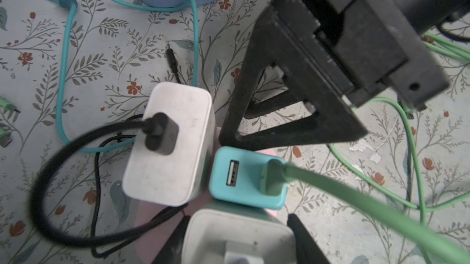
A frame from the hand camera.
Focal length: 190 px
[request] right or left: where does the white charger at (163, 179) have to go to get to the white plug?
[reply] right
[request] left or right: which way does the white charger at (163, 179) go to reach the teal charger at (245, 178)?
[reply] right
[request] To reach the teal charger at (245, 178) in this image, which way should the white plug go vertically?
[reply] up
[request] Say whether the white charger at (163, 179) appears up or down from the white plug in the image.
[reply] up
